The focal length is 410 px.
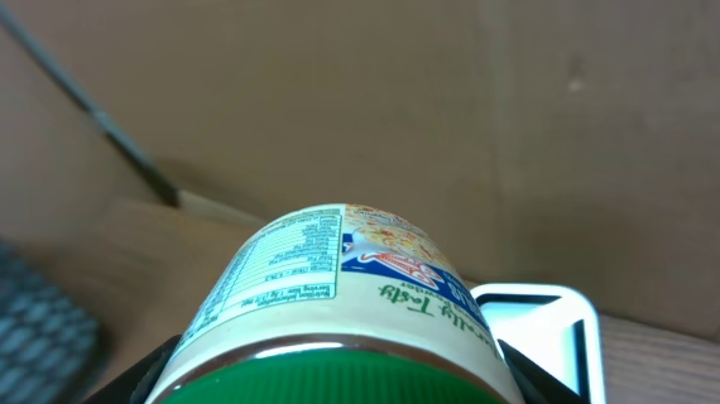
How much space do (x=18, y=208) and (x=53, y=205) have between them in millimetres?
54

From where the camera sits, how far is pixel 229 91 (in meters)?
0.374

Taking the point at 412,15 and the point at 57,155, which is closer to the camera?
the point at 412,15

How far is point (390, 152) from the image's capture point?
1.061 ft

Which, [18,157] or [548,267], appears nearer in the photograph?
[548,267]

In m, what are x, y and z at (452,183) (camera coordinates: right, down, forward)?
(0.070, -0.014, 0.314)

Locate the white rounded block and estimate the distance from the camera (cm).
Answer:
[550,318], 26.7 cm

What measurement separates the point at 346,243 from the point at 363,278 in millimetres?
13

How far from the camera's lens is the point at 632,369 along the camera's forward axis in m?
0.309

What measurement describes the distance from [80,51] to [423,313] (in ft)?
1.856

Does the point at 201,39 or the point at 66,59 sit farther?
the point at 66,59

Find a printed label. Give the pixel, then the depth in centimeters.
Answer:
(335,280), 7.5 centimeters

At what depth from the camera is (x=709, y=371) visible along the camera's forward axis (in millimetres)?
293

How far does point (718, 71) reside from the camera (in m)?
0.180

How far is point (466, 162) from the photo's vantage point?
11.48 inches

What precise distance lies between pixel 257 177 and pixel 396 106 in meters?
0.253

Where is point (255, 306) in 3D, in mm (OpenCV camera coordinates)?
(-19, 19, 73)

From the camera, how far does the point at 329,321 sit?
0.218ft

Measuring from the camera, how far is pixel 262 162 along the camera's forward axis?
1.475ft
